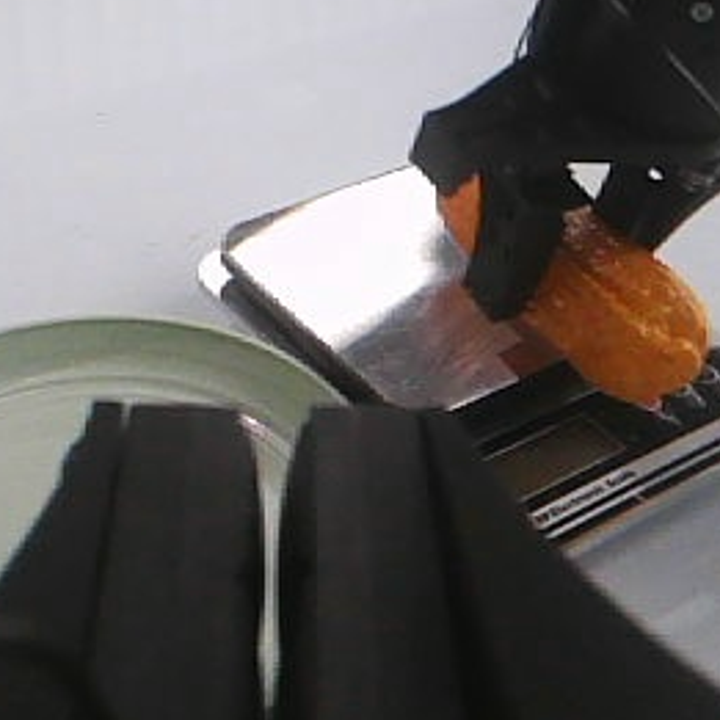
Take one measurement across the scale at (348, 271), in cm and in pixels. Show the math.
Real span ≈ 19.9 cm
Opposite edges: (246, 221), (699, 474)
Span in the image = √((699 - 246)² + (474 - 221)²) = 519 px
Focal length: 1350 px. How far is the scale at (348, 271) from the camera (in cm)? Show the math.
Distance = focal length · real span / span in the image = 1350 · 19.9 / 519 = 51.8 cm
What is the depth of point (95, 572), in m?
0.089
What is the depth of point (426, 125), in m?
0.424
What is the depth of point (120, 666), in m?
0.080
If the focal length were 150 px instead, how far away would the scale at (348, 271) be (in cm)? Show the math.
Distance = focal length · real span / span in the image = 150 · 19.9 / 519 = 5.8 cm
